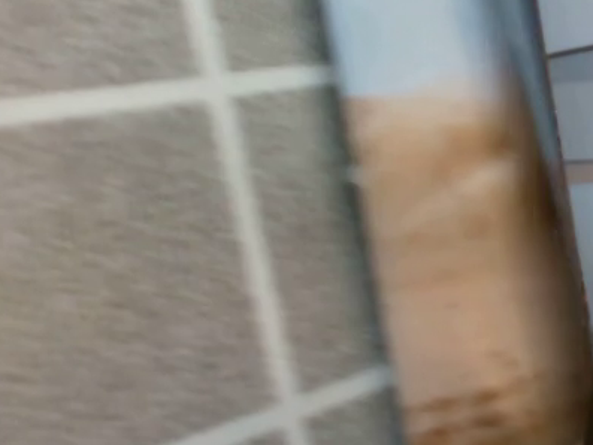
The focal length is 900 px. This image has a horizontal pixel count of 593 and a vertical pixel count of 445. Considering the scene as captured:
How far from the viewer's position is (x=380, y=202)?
11.3 cm

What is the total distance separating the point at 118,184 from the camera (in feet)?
0.314

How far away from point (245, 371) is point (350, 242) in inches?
0.84

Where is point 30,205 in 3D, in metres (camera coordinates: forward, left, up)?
(0.090, 0.026, 0.002)

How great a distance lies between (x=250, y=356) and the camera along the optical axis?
10.3cm

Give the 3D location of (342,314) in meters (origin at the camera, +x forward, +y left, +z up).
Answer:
(0.111, -0.006, -0.011)

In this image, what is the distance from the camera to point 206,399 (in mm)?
100

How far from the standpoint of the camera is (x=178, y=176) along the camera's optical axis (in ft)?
0.327

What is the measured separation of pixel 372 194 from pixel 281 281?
16 millimetres

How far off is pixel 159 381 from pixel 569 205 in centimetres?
6.4

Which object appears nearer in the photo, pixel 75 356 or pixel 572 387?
pixel 75 356

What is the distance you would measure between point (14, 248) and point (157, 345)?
0.72 inches

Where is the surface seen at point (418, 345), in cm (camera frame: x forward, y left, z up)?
(11.4, -1.5, -1.6)

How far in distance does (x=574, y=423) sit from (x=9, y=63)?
87mm

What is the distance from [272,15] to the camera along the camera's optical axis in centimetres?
10.8

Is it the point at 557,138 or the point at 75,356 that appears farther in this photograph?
the point at 557,138

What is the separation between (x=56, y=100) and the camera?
9.3 centimetres

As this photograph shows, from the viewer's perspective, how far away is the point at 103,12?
0.315 ft

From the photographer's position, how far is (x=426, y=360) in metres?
0.115

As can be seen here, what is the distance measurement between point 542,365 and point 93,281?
0.064 m
